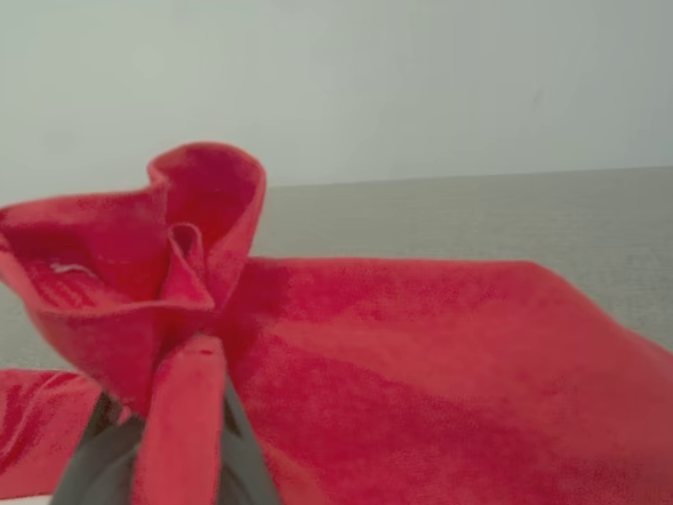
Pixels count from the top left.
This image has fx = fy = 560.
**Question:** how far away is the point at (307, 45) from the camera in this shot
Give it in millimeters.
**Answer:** 592 mm, roughly.

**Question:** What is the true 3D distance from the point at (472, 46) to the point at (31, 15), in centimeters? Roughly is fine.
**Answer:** Roughly 50 cm in a straight line.

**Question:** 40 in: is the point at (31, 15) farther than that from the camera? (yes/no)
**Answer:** No.

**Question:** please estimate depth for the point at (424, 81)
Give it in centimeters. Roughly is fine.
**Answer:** It's about 58 cm away.

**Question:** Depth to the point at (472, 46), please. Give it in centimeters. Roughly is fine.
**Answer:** I'd estimate 56 cm.

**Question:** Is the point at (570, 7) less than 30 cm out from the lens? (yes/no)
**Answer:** No.

